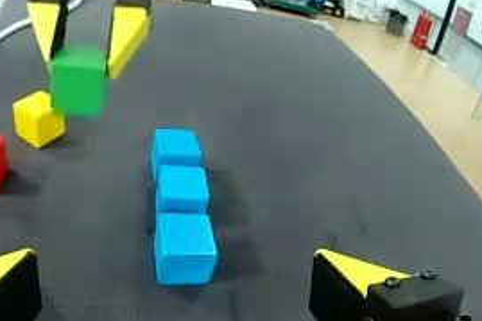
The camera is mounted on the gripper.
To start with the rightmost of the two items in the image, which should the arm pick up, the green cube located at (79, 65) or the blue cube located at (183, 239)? The blue cube
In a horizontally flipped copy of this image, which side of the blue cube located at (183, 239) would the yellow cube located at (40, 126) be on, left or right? Right
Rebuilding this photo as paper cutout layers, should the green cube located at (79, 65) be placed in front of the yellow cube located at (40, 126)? Yes
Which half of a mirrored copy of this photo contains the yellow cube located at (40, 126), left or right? Right
